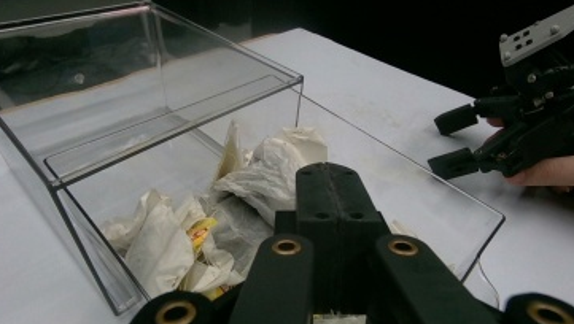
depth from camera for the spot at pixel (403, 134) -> 0.39 meters
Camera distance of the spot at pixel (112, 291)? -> 0.19 meters
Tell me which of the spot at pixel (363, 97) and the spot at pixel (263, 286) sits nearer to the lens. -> the spot at pixel (263, 286)
